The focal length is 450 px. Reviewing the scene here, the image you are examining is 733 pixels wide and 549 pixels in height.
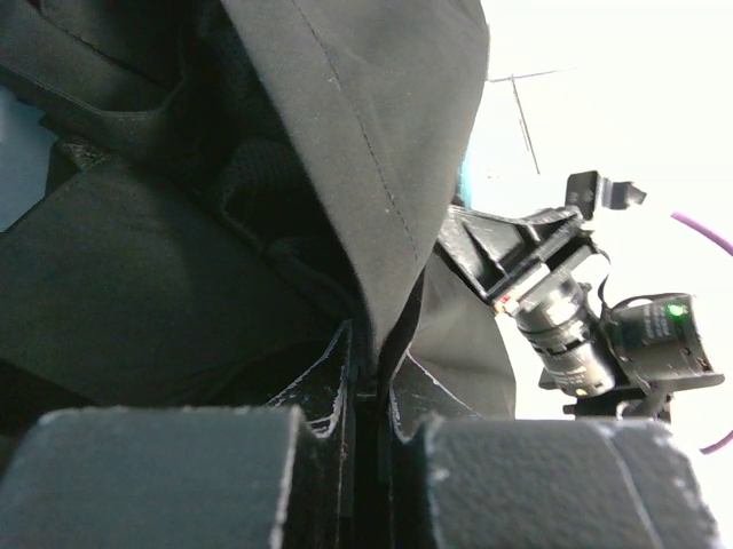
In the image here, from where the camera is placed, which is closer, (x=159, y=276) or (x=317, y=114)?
(x=317, y=114)

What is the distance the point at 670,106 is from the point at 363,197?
641 mm

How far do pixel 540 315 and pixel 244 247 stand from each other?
0.240m

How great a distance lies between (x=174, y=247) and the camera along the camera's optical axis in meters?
0.157

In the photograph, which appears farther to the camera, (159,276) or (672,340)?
(672,340)

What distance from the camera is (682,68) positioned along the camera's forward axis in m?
0.528

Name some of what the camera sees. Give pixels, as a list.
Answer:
- black garment (378, 149)

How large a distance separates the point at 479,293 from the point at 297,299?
177 mm

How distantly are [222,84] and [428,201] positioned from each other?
95 millimetres

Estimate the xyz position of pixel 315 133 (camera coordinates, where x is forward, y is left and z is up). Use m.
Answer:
(0.104, 0.013, 0.033)

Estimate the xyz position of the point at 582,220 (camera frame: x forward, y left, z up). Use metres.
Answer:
(0.329, -0.154, 0.041)

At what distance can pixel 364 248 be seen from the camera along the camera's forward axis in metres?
0.104

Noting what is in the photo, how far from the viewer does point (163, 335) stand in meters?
0.151

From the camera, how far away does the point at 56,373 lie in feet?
0.442

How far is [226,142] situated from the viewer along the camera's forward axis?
0.171m

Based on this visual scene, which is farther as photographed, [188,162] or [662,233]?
[662,233]

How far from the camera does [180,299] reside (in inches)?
6.07

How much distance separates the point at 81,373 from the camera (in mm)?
139
